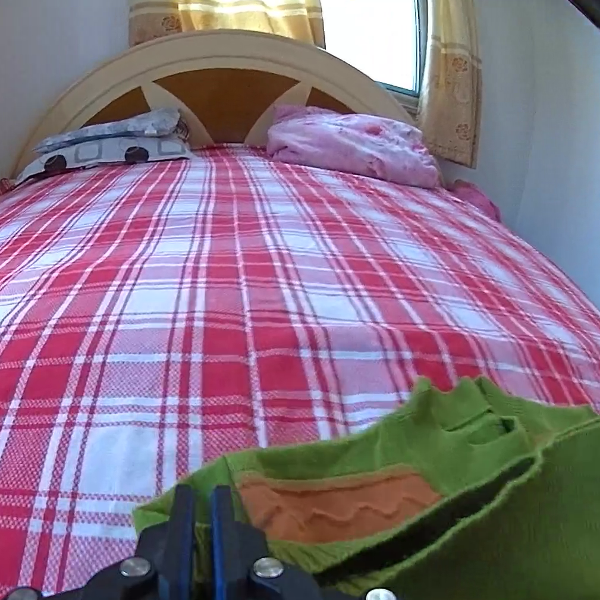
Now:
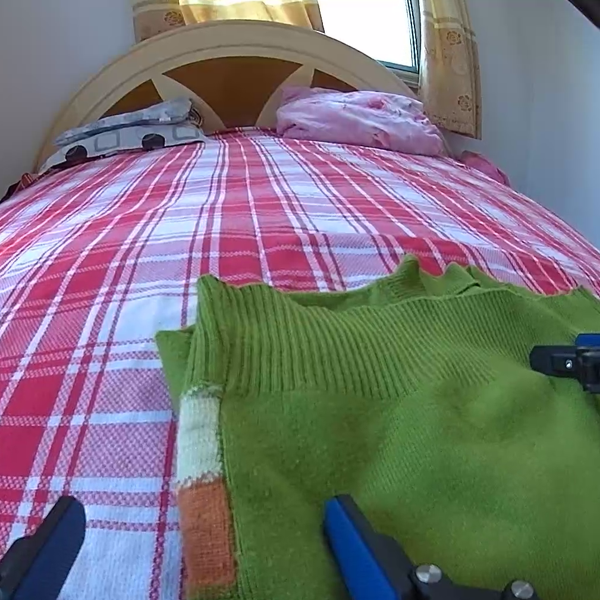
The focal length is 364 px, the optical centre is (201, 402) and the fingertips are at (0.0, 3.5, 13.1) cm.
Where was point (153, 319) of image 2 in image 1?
[123, 464]
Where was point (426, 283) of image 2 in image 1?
[435, 411]
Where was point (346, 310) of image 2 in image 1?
[347, 481]
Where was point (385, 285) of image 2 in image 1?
[395, 423]
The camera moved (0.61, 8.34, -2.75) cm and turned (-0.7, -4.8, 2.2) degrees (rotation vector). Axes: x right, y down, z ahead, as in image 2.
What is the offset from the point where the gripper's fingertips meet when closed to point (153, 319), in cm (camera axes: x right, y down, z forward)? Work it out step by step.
In image 1: (123, 464)
Lens distortion: small
Without the rotation = (123, 464) rotated by (0.7, 4.8, -2.2) degrees = (157, 461)
Parallax in y = 461 - 319 = 142 px
Pixels from centre = 461 - 402 = 59 px
Depth = (focal length · move down - pixels from centre · move ahead) / parallax = (364 · 8.34 - 59 · (-2.75)) / 142 = (3035.76 - (-162.25)) / 142 = 3198.01 / 142 = 22.5 cm
Right of the camera ≈ -3.1 cm
Down from the camera ≈ -5.3 cm
Offset = (right, down, depth) - fingertips = (-3.1, -5.3, 22.5) - (0.0, 3.5, 13.1) = (-3.1, -8.8, 9.4) cm
Between the fingers? no
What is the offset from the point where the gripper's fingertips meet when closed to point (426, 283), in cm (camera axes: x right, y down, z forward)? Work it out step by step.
In image 1: (435, 411)
Lens distortion: too large to triangulate
Depth ≈ 21.0 cm
Right of the camera ≈ 15.8 cm
Down from the camera ≈ -8.4 cm
Offset = (right, down, depth) - fingertips = (15.8, -8.4, 21.0) - (0.0, 3.5, 13.1) = (15.8, -11.9, 7.9) cm
Between the fingers? no
